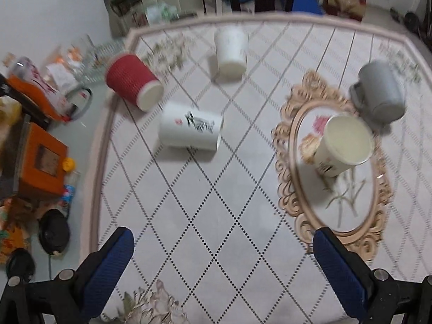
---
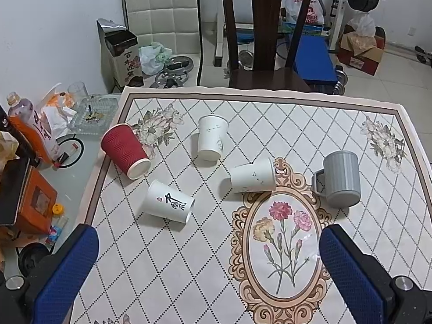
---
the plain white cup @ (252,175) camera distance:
52.8 cm.
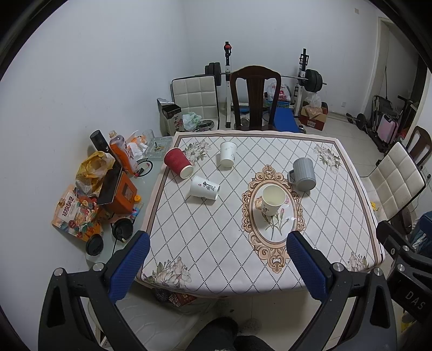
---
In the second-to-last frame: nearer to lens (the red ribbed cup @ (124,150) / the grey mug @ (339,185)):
The grey mug.
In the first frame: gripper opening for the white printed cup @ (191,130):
6.2 cm.
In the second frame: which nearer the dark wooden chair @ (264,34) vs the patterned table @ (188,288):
The patterned table.
